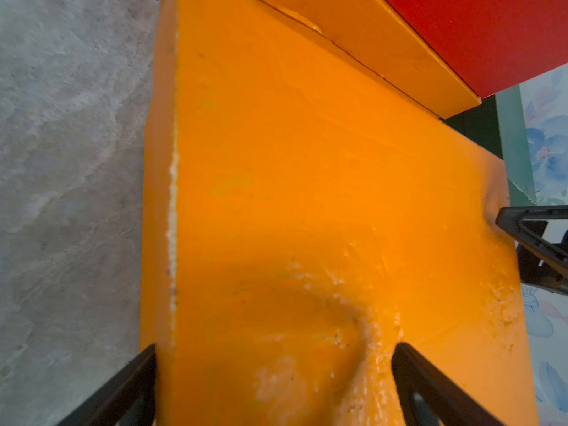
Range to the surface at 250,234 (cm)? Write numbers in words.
Eight centimetres.
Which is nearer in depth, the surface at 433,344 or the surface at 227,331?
The surface at 227,331.
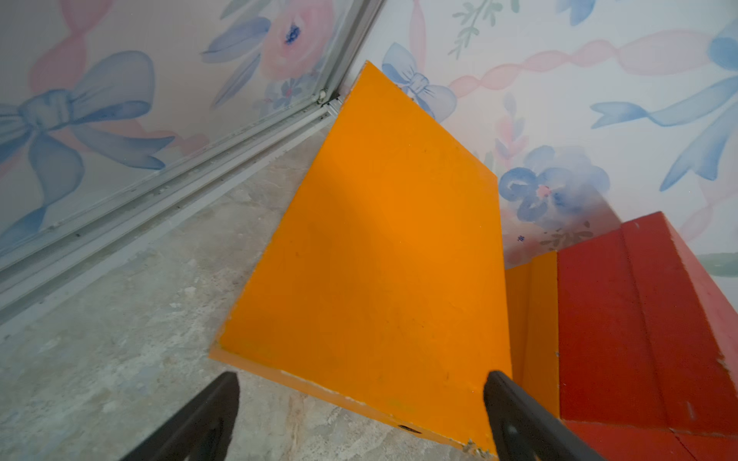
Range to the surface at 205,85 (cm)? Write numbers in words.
Twenty-six centimetres.
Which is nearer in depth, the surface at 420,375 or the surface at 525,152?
The surface at 420,375.
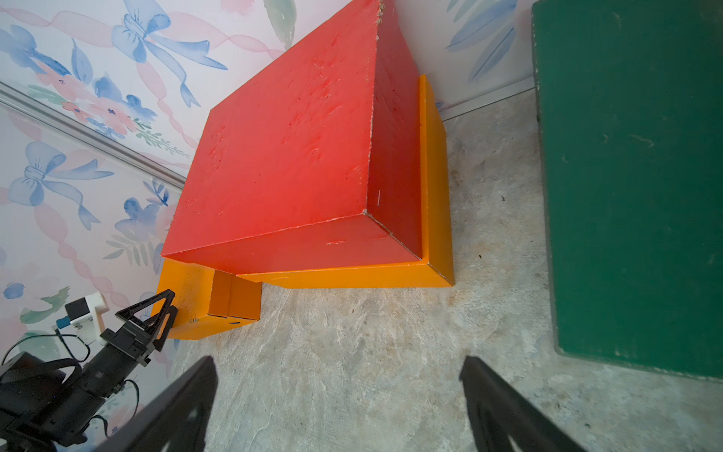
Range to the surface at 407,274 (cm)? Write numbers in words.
Thirty centimetres.
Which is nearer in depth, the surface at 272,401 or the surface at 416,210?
The surface at 416,210.
